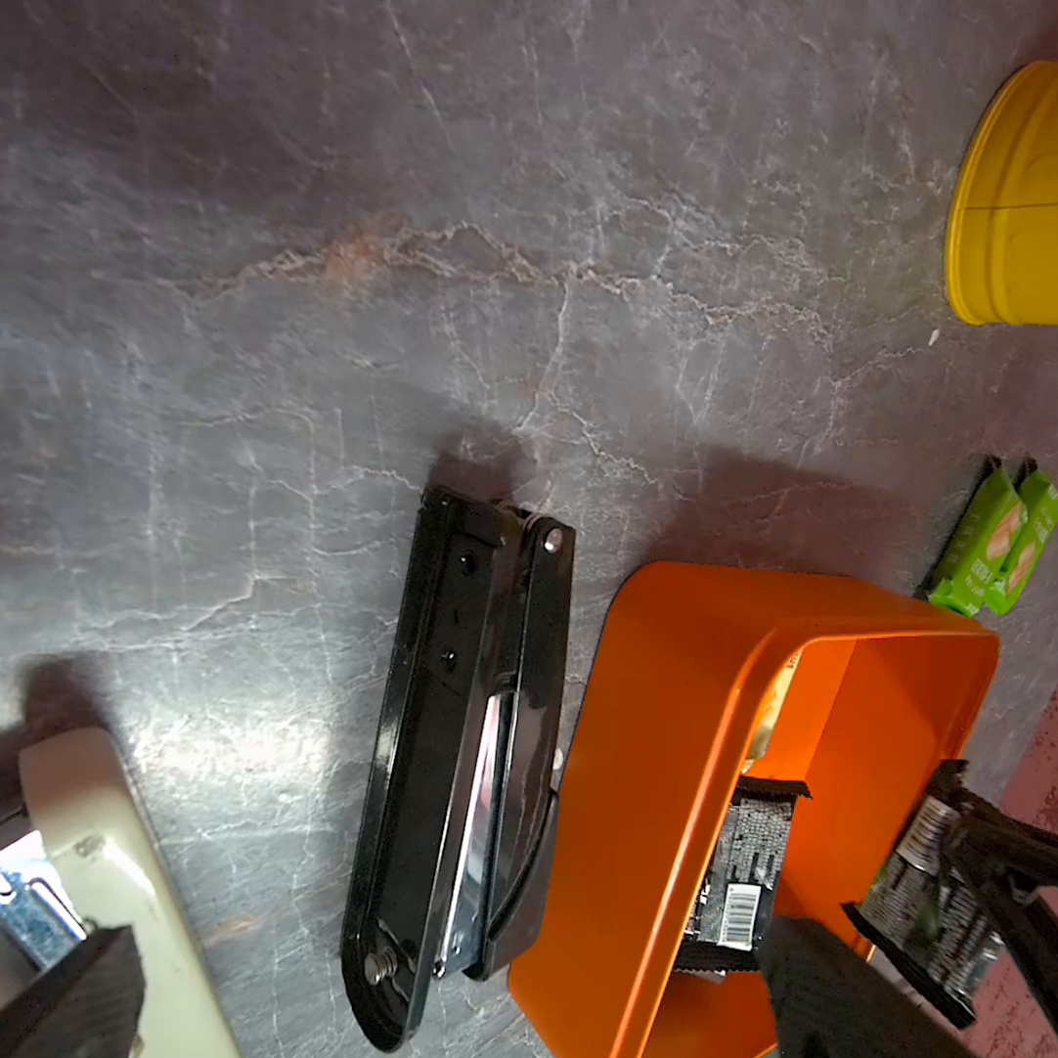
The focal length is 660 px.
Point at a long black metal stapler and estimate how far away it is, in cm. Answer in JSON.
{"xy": [452, 865], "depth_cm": 17.5}
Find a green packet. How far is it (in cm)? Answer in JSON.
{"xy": [1038, 491], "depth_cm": 37.9}
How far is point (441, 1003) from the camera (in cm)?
24.8
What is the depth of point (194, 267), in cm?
13.0
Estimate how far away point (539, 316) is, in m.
0.177
